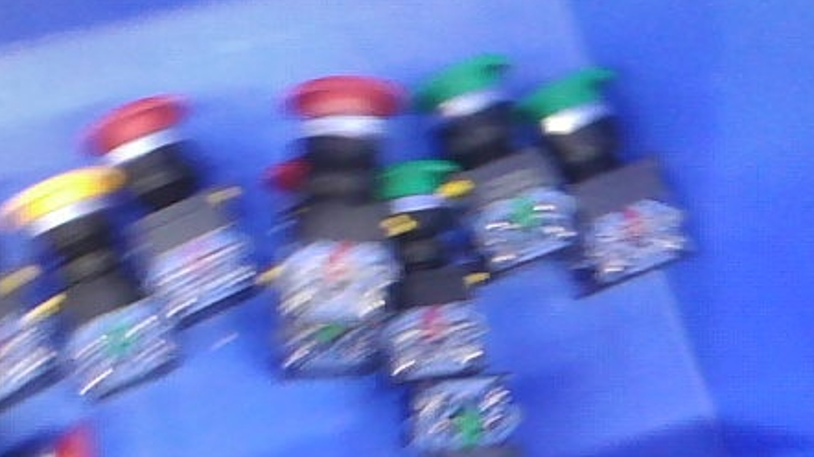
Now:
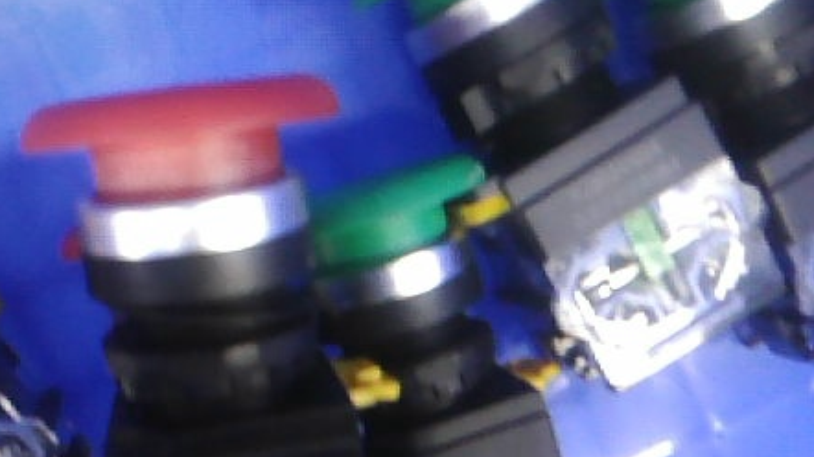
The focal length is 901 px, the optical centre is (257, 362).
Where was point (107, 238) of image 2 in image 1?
[306, 127]
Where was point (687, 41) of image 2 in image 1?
[542, 135]
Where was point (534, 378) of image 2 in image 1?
[467, 275]
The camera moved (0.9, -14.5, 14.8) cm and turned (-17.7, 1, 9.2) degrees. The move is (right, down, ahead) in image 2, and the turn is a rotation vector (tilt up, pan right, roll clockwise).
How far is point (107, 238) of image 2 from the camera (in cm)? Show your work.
Same point in image 1: (306, 127)
Lens distortion: small
Corrected for the turn = (306, 127) rotated by (17.7, -1, -9.2) degrees = (228, -211)
Parallax in y = -211 - 238 = -449 px
Pixels from centre = -211 - 362 = -573 px
Depth = (focal length * move down - pixels from centre * move ahead) / parallax = (901 * (-14.5) - (-573) * 14.8) / (-449) = (-13064.5 - (-8480.4)) / (-449) = -4584.1 / (-449) = 10.2 cm
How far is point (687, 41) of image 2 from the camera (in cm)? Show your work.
Same point in image 1: (542, 135)
Lens distortion: small
Corrected for the turn = (542, 135) rotated by (17.7, -1, -9.2) degrees = (496, -245)
Parallax in y = -245 - 41 = -286 px
Pixels from centre = -245 - 362 = -607 px
Depth = (focal length * move down - pixels from centre * move ahead) / parallax = (901 * (-14.5) - (-607) * 14.8) / (-286) = (-13064.5 - (-8983.6)) / (-286) = -4080.9 / (-286) = 14.3 cm
